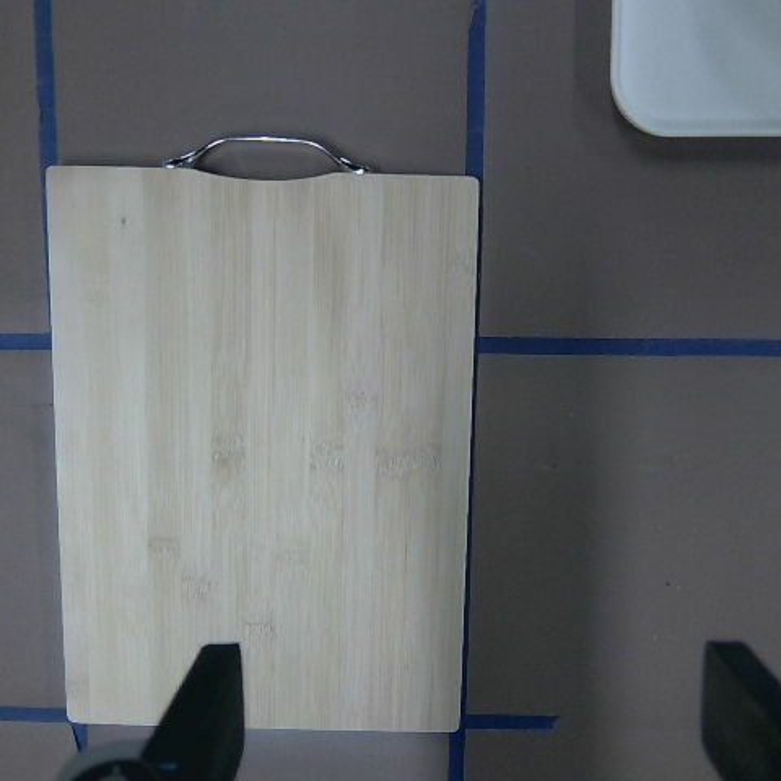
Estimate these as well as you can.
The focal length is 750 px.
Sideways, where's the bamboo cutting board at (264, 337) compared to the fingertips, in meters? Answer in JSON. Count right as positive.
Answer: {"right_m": -0.10}
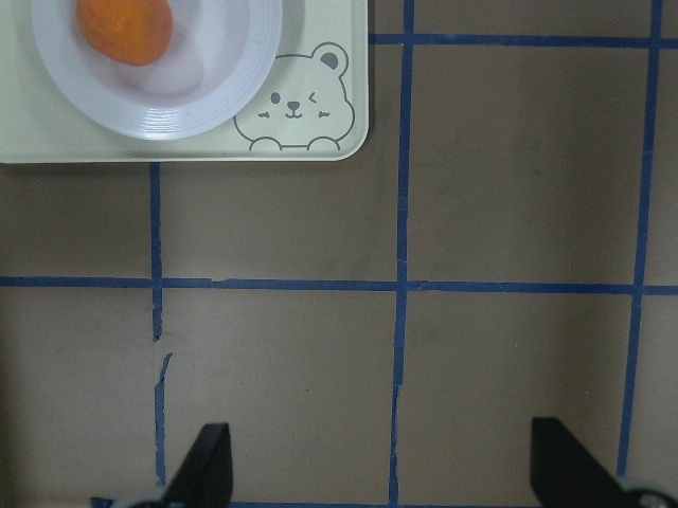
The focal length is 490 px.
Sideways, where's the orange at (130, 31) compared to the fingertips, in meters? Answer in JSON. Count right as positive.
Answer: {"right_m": -0.19}
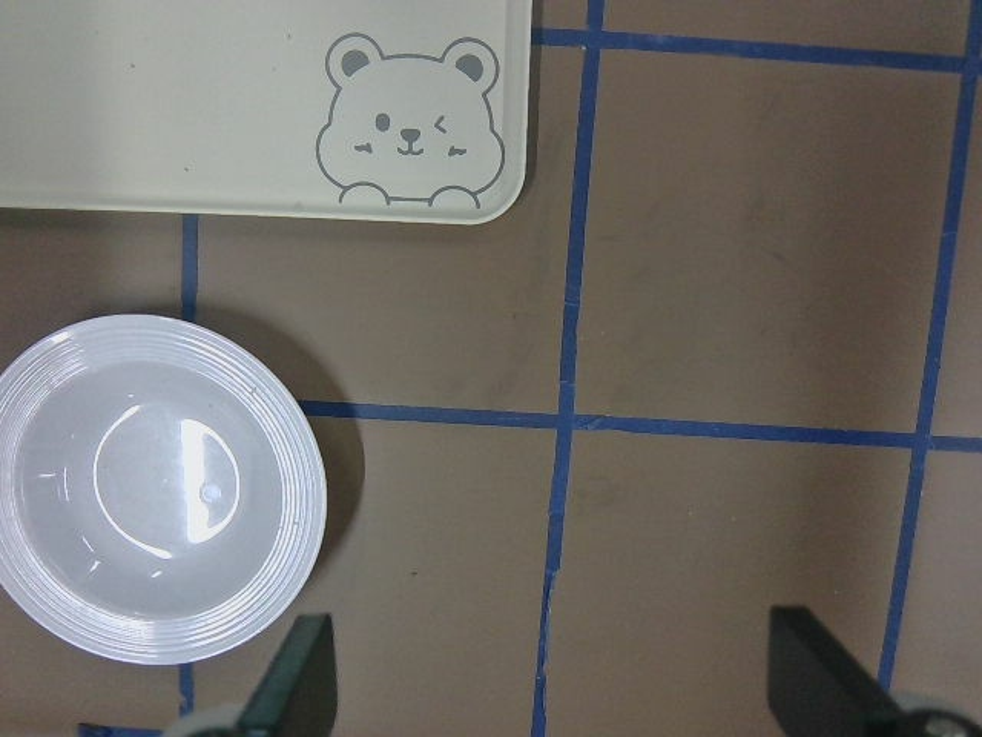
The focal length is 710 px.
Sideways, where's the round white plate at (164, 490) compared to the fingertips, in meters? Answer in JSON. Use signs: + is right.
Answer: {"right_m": -0.23}
